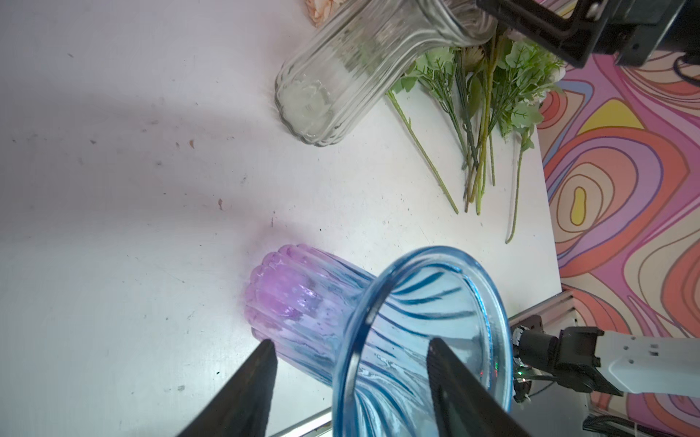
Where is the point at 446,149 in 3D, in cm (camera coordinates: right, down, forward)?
(17.7, -11.5, 45.7)

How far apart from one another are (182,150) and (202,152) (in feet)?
0.06

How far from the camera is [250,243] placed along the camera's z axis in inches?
10.59

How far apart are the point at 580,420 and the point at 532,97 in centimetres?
72.9

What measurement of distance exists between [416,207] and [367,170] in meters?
0.10

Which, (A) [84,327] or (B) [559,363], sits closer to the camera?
(A) [84,327]

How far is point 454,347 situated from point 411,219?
0.25 meters

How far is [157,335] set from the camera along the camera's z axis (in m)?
0.22

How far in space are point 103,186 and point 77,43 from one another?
121 mm

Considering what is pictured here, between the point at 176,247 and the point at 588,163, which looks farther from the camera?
the point at 588,163

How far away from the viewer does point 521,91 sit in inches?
18.73

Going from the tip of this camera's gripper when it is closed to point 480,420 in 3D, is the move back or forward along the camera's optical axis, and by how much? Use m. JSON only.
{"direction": "back", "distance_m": 0.036}

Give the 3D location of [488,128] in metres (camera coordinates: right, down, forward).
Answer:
(0.273, -0.161, 0.488)

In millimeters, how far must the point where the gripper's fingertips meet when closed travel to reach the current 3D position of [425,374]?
83

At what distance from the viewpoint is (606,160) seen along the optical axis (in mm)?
594

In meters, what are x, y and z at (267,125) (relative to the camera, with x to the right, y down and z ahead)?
(-0.100, -0.100, 0.293)

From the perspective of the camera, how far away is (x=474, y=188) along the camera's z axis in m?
0.47

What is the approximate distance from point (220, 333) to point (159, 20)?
0.995ft

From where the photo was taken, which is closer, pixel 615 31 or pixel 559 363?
pixel 615 31

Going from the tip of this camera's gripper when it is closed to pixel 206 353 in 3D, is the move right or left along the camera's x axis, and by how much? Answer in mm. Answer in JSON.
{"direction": "left", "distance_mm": 141}

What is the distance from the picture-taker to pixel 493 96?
50.8 centimetres

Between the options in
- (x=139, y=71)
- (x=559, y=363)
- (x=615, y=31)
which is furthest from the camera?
(x=559, y=363)

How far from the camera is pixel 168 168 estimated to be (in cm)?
23.9

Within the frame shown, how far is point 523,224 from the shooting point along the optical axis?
1.864ft

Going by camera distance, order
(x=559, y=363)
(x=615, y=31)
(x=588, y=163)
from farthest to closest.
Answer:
1. (x=588, y=163)
2. (x=559, y=363)
3. (x=615, y=31)

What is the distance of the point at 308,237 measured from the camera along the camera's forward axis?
303 millimetres

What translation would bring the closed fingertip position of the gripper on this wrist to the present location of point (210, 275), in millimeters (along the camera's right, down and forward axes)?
(-142, 6, 152)
